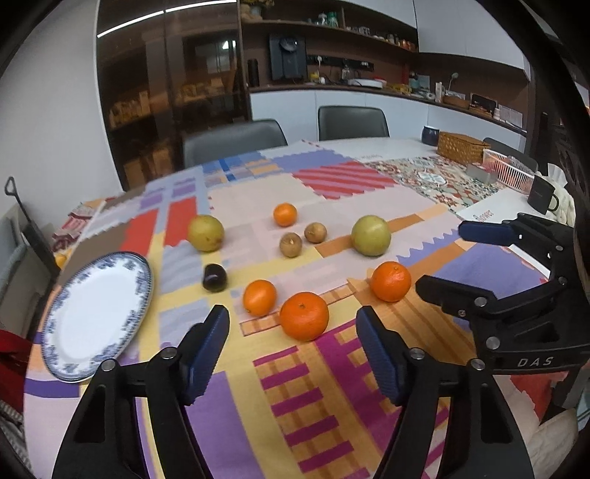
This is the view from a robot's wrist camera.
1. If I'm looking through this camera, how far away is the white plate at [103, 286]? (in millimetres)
233 mm
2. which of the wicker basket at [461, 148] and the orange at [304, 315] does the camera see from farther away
the wicker basket
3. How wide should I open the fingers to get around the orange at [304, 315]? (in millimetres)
39 mm
